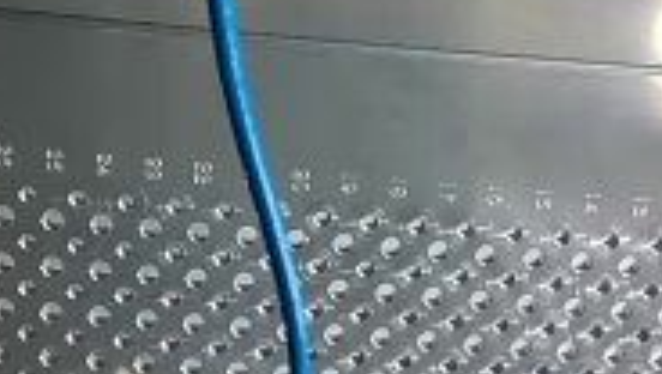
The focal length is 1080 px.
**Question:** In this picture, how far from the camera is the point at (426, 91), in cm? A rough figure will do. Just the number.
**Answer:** 43

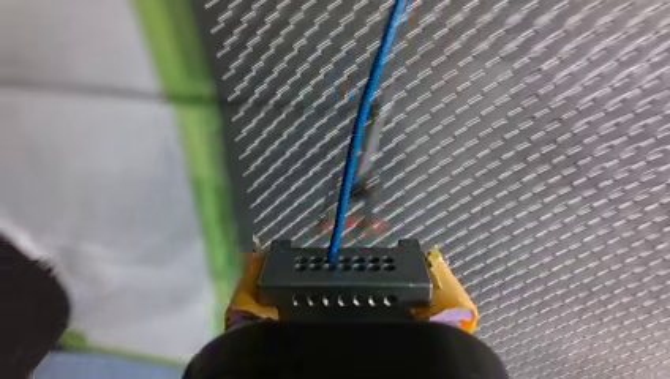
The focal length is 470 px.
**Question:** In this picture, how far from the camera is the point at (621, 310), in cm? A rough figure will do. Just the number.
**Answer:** 47

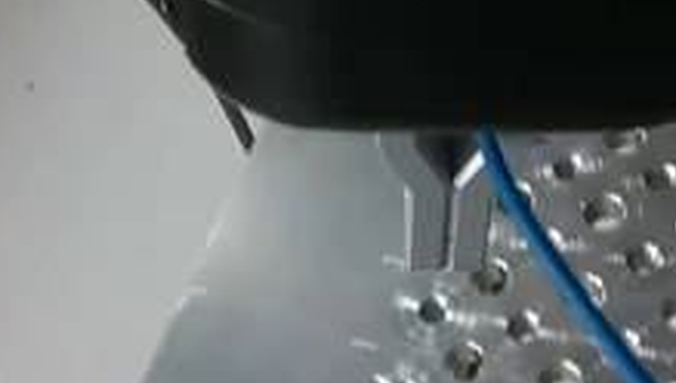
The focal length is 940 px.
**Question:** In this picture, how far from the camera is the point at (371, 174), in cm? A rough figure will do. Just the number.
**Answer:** 23

